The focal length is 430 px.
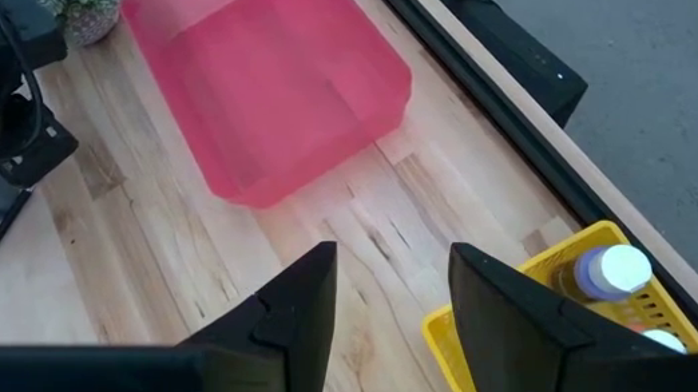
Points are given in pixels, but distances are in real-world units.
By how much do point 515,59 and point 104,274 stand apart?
2.428 feet

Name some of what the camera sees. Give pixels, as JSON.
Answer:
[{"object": "yellow basket", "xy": [538, 268]}]

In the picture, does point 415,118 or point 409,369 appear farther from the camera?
point 415,118

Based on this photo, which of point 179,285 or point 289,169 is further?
point 179,285

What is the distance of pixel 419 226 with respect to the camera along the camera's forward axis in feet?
1.245

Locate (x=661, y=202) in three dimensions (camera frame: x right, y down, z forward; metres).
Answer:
(0.827, 0.018, 1.138)

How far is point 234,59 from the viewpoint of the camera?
46.0 cm

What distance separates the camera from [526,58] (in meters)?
0.797

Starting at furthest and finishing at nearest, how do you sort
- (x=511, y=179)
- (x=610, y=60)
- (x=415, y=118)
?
1. (x=610, y=60)
2. (x=415, y=118)
3. (x=511, y=179)

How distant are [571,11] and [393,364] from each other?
140.3 cm

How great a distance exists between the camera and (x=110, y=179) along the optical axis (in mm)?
441

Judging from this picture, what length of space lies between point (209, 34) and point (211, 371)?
499 millimetres

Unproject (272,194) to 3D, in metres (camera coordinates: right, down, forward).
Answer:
(-0.068, -0.001, 0.385)

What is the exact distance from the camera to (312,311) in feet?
0.242

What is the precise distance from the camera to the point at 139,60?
481mm

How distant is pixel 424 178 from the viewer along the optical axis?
0.391 meters

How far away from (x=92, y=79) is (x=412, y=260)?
401 millimetres

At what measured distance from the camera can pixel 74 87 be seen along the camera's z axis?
0.484 metres
